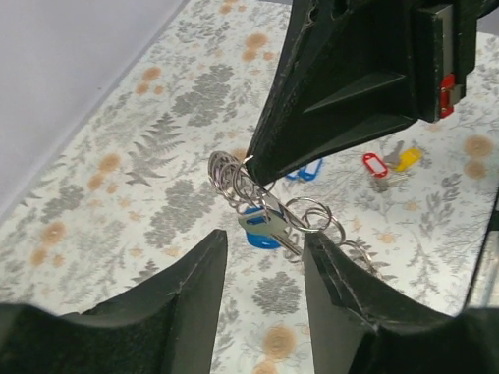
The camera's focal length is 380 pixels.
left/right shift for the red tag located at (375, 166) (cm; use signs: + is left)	-15
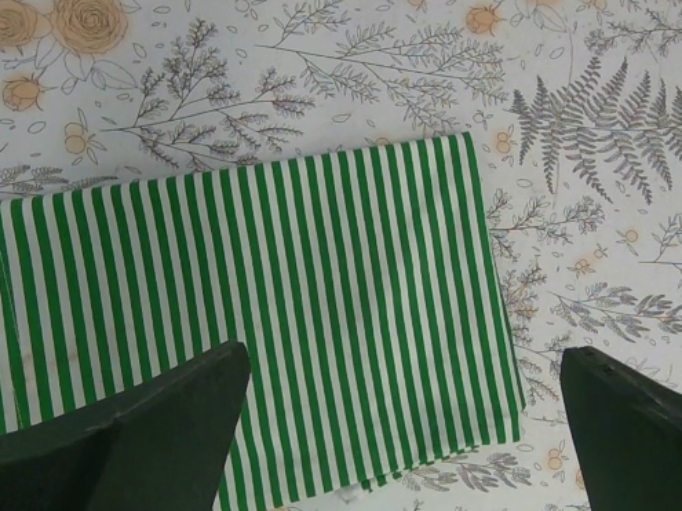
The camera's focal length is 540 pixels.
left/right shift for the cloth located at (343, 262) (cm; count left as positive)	4
